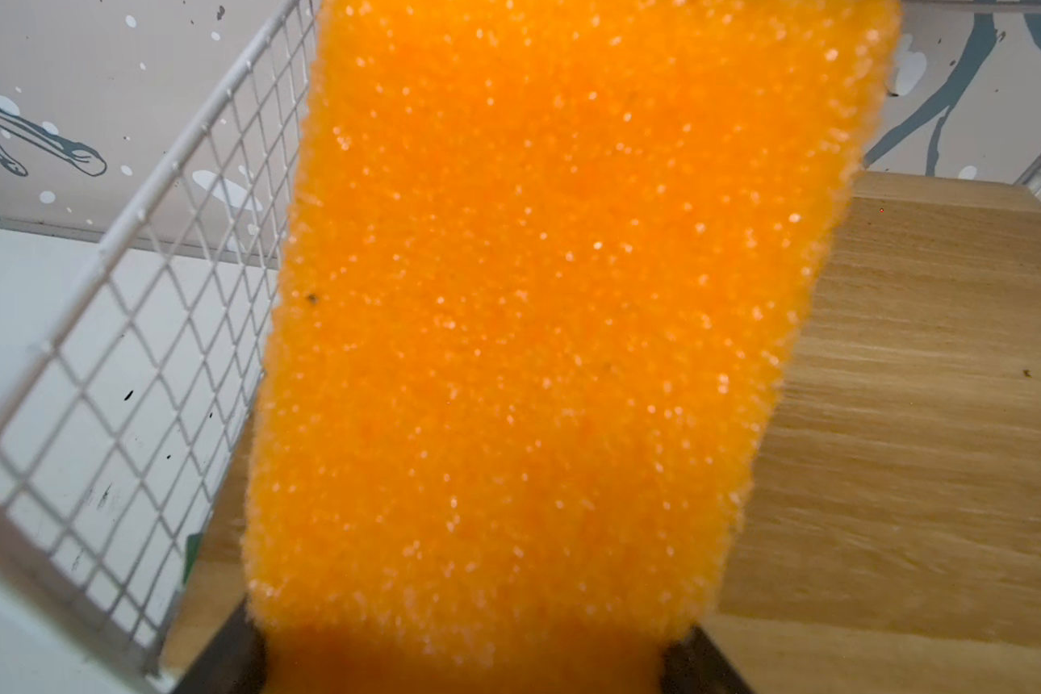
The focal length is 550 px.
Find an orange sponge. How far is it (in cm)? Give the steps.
Pixel: (595, 110)
Endpoints: (276, 311), (767, 417)
Size in the image = sqrt((767 - 276)^2 + (417 - 311)^2) = 502 px
True size: about 6.1 cm
Depth = focal length * true size / size in the image = 550 * 6.1 / 502 = 6.7 cm
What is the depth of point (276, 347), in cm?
6.7
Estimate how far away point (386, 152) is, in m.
0.063
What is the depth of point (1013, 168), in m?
0.425
